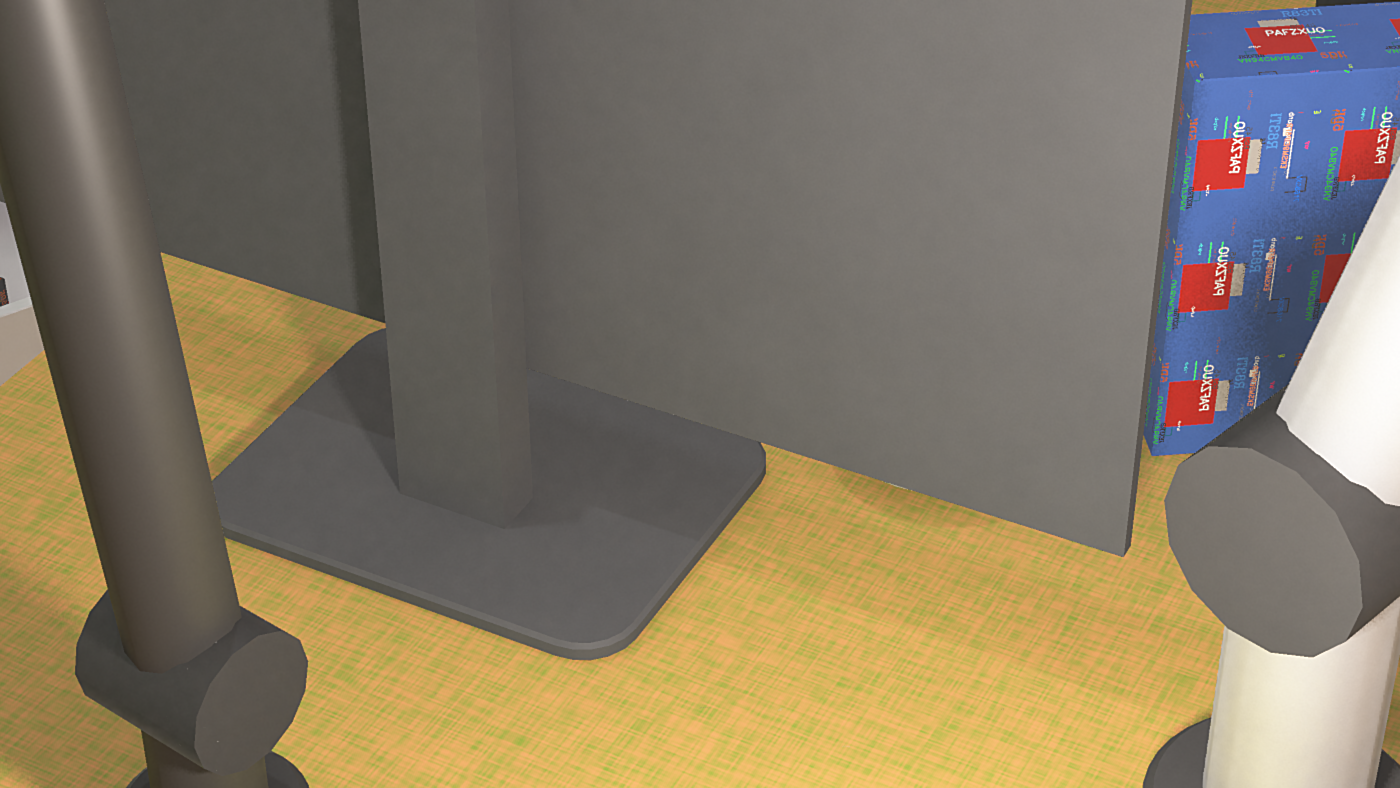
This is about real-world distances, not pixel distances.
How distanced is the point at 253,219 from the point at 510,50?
7.43 inches

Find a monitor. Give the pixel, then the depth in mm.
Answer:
(668, 264), 1193 mm

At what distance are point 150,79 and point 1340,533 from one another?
58.1 centimetres

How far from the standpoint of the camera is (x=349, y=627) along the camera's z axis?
1.25 metres

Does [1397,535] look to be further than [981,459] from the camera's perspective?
No

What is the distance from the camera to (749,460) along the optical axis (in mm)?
1329

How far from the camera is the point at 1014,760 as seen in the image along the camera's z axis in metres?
1.19

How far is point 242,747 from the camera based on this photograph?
3.500ft

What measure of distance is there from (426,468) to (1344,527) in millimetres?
468

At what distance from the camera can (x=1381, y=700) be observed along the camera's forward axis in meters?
1.06

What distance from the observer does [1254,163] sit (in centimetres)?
125.2

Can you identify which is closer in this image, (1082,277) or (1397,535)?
(1397,535)

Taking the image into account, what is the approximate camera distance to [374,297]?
4.222 feet

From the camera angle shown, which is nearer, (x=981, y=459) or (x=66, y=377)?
(x=66, y=377)

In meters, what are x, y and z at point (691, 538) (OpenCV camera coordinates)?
(-0.004, 0.064, 1.285)

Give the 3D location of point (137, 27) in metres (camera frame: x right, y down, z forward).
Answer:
(-0.245, -0.160, 1.264)

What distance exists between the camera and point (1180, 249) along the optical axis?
127.5 cm

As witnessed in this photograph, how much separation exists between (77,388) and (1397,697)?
22.65 inches
